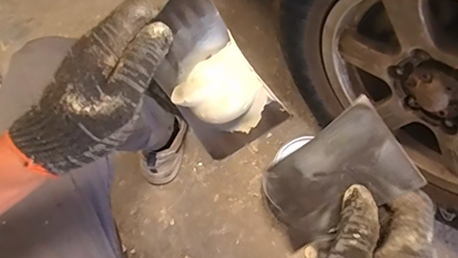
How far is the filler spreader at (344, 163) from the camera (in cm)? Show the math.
Endpoints: (277, 221), (395, 137)
Actual size ≈ 11.1 cm
Size in the image = √((395 - 277)² + (221 - 137)²) = 145 px
Focal length ≈ 410 px
Distance from the camera = focal length · actual size / size in the image = 410 · 11.1 / 145 = 31.4 cm
